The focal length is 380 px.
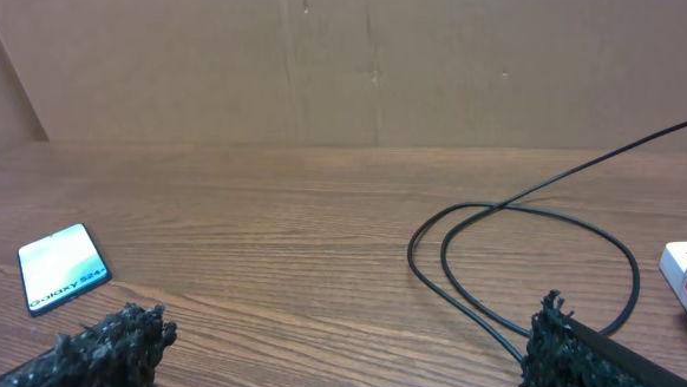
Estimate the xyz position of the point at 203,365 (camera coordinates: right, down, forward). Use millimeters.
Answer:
(-114, 140, 314)

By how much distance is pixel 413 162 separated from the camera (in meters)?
0.580

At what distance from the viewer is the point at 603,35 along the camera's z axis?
0.474 m

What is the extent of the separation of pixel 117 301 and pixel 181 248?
89mm

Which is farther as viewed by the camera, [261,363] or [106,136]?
[106,136]

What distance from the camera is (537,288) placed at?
13.13 inches

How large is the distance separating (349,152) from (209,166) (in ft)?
0.806

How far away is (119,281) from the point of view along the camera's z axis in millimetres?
423

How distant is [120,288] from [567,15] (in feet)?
2.037

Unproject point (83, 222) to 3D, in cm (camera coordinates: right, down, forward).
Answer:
(-37.7, 4.2, 55.7)

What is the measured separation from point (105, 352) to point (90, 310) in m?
0.388

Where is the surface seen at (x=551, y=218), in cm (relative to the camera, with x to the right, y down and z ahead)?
(22.8, 2.8, 41.4)

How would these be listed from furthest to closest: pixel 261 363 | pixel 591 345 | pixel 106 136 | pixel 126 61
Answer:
pixel 106 136, pixel 126 61, pixel 261 363, pixel 591 345

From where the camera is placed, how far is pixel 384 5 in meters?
0.544

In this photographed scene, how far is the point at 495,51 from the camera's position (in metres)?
0.525

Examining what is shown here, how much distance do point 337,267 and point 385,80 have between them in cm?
33.0

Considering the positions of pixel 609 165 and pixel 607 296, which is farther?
pixel 609 165

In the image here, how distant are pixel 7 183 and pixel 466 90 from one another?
858 millimetres

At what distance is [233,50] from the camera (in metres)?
0.656

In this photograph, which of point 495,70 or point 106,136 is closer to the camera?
point 495,70

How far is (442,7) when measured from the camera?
0.521 m

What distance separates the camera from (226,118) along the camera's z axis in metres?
0.729

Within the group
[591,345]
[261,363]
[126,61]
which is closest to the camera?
[591,345]
